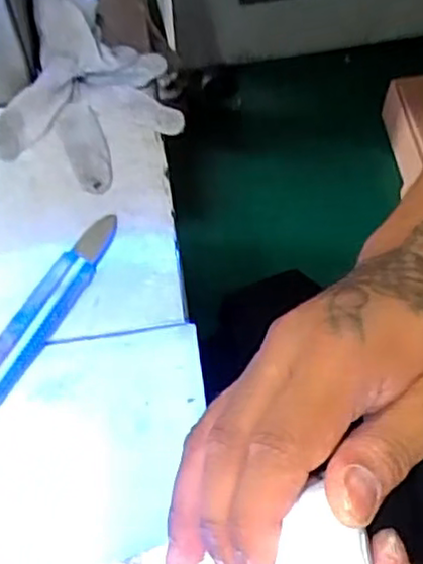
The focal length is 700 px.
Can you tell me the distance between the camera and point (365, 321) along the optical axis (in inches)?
9.73

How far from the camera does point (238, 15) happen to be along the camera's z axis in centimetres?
131.6

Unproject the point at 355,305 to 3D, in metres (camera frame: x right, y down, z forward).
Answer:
(0.053, 0.009, 0.256)

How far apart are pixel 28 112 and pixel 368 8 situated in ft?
3.29

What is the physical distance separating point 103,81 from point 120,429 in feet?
0.88

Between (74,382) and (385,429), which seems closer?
(385,429)

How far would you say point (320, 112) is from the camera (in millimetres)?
1490

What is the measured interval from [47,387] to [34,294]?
0.06 meters

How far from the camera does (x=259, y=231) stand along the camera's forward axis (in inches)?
54.13

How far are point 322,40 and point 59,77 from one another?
1.01m

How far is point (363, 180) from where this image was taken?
144.4 cm

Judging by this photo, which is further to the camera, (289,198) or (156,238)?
(289,198)

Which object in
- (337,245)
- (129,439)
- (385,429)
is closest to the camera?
(385,429)

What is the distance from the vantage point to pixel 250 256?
135.3 centimetres

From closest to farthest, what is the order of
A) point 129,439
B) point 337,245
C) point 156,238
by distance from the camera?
1. point 129,439
2. point 156,238
3. point 337,245

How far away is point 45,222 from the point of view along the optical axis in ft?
1.70

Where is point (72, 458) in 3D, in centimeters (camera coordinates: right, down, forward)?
(-8.7, 11.1, 43.1)

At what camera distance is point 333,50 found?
58.04 inches

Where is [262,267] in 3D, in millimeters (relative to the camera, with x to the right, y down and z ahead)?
(99, -23, 1348)

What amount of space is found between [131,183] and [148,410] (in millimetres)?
174

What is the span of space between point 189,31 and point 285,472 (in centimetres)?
121.7

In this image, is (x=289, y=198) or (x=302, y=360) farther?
(x=289, y=198)

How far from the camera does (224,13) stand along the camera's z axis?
1.31 meters
